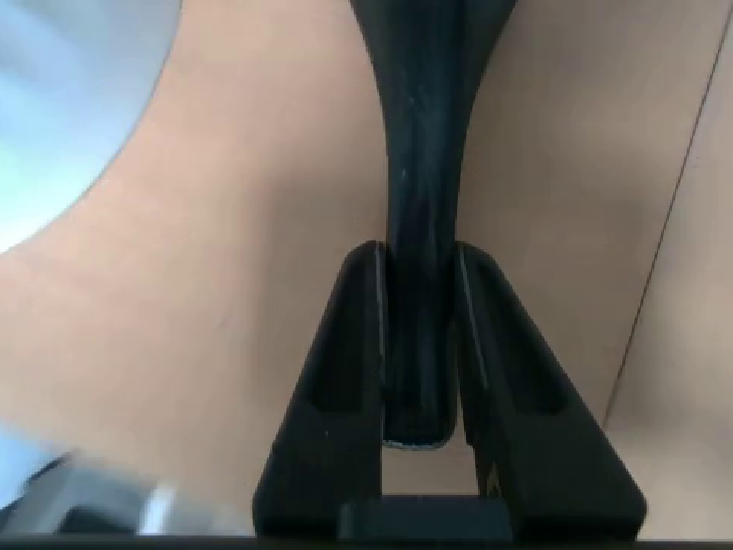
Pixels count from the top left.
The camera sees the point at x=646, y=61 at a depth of 132 millimetres.
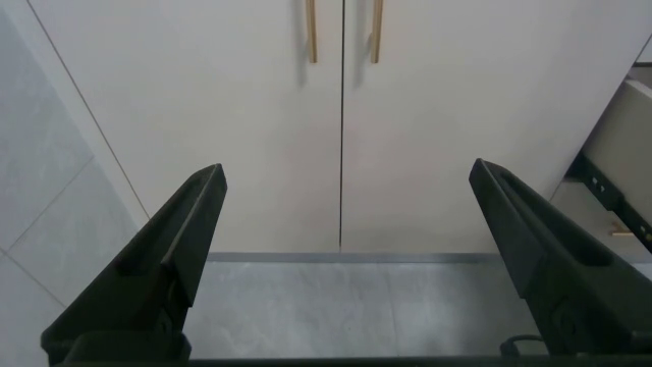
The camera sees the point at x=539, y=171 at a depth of 574 millimetres.
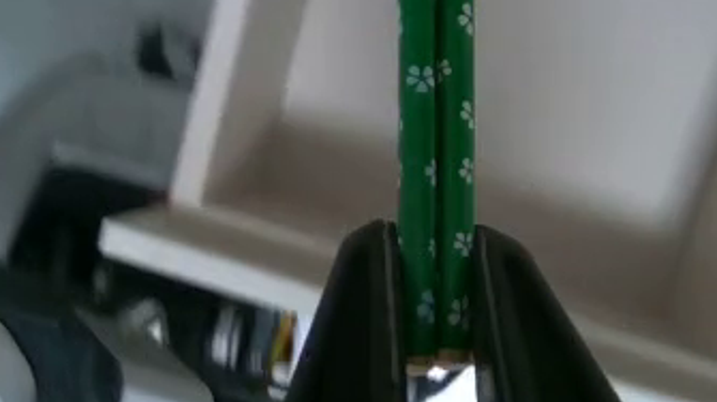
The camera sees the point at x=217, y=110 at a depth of 406 millimetres.
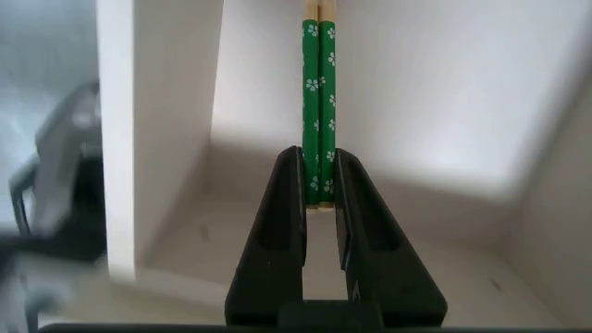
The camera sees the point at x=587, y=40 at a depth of 250 millimetres.
